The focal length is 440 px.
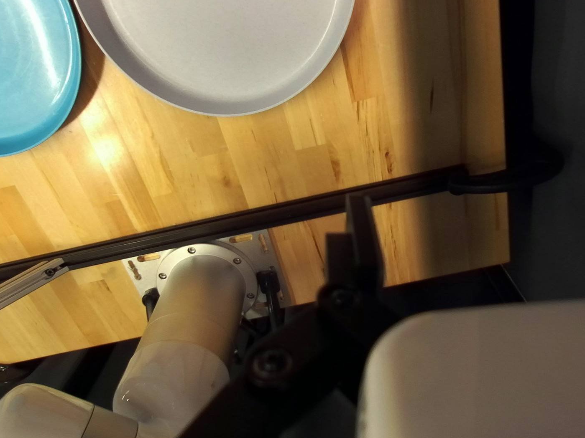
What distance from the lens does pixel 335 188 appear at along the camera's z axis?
1.670 feet

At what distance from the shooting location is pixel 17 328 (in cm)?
62.4

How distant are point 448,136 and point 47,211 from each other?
1.528ft

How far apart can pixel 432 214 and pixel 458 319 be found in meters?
0.468

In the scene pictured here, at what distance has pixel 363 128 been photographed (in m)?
0.473

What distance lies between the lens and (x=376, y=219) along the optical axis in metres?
0.526

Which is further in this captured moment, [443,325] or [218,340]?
[218,340]

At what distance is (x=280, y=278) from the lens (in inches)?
22.56

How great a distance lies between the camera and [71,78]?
1.458 ft

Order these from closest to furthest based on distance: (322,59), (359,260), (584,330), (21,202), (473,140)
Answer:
(584,330)
(359,260)
(322,59)
(473,140)
(21,202)

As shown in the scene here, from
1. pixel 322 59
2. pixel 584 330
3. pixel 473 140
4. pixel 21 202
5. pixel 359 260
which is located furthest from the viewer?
pixel 21 202

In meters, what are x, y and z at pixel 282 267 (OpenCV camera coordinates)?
(-0.012, 0.062, 0.564)

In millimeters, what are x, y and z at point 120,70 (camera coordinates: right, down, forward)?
(-162, -140, 427)

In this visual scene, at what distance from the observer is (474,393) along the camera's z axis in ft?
0.209

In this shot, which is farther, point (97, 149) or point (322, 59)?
point (97, 149)

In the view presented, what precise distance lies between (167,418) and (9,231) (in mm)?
342

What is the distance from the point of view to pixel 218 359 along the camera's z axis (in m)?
0.416

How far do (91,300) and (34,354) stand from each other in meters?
0.142

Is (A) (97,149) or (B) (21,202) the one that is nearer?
(A) (97,149)

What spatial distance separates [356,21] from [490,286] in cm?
59.3

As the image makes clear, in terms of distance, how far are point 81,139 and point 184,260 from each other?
174mm

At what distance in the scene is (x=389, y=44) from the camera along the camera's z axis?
431 mm

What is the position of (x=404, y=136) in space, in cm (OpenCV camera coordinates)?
(12.2, -9.0, 47.6)
